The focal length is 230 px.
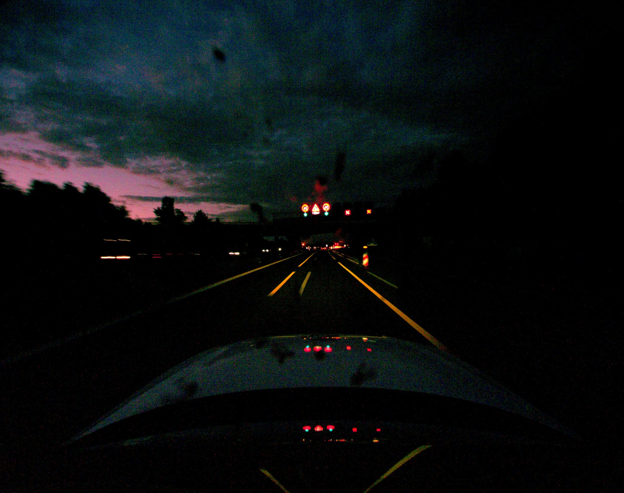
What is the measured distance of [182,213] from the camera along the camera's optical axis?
71.0 m

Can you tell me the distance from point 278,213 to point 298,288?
109ft

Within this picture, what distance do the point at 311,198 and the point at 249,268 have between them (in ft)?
80.9

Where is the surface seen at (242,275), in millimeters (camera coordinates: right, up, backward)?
(-4108, -1665, -12923)

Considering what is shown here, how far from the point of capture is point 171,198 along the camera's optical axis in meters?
71.0

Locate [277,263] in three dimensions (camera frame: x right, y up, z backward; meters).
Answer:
(-3.58, -1.72, -21.49)

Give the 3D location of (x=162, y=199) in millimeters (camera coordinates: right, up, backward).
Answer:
(-46565, 13784, -70870)

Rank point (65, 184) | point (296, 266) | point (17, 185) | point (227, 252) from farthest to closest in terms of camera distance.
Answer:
point (227, 252) > point (65, 184) > point (17, 185) > point (296, 266)

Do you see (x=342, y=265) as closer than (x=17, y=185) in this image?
Yes

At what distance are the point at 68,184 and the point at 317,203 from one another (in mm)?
43376

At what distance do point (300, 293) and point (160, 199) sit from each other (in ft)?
260

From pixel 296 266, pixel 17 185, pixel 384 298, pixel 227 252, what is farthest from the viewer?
pixel 227 252

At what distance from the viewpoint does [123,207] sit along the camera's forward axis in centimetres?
4475

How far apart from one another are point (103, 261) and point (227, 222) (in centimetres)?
2864

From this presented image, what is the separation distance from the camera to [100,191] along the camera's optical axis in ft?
144

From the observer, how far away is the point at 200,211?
7684 cm

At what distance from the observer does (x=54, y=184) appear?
35941 millimetres

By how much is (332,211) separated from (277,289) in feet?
105

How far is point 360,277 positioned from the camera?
11.4 metres

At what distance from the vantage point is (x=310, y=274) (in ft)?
42.4

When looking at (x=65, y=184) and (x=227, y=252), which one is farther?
(x=227, y=252)

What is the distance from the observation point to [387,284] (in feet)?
29.8
